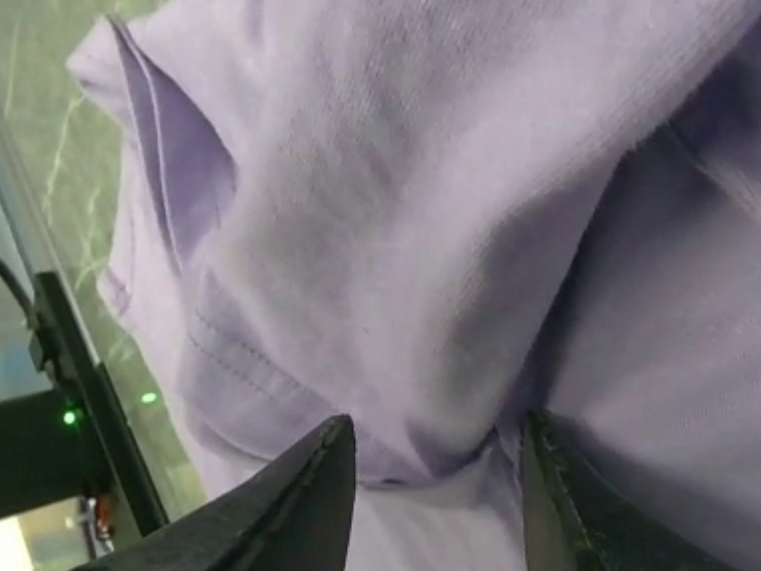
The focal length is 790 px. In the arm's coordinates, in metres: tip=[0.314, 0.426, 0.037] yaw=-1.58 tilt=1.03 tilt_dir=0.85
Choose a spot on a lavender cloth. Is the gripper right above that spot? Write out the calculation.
Lavender cloth: pixel (694, 160)
Where the gripper would land: (435, 435)
Offset right in the picture ≈ 0.044 m
Offset up in the picture ≈ 0.052 m
Picture right, in the arm's axes = (cos(yaw), sin(yaw)) = (cos(-1.58), sin(-1.58)) = (-0.009, -1.000)
Picture up, in the arm's axes = (-sin(yaw), cos(yaw)) = (1.000, -0.009)
Move = offset right × picture right + offset up × picture up = 0.044 × (-0.009, -1.000) + 0.052 × (1.000, -0.009) = (0.052, -0.044) m
Target = tip + move = (0.314, 0.426) + (0.052, -0.044) = (0.366, 0.382) m
Distance to move = √(0.052² + (-0.044)²) = 0.068 m
Lined up (within 0.02 m)? 0.068 ≥ 0.02, so no
